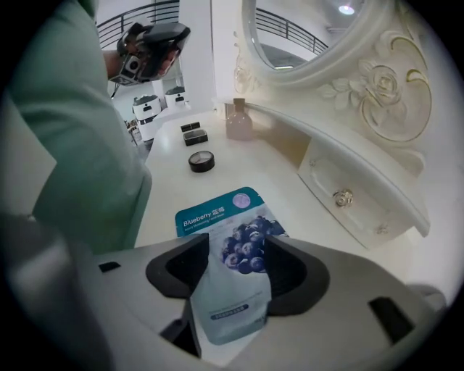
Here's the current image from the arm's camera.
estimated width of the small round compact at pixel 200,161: 5 centimetres
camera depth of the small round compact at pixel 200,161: 19 centimetres
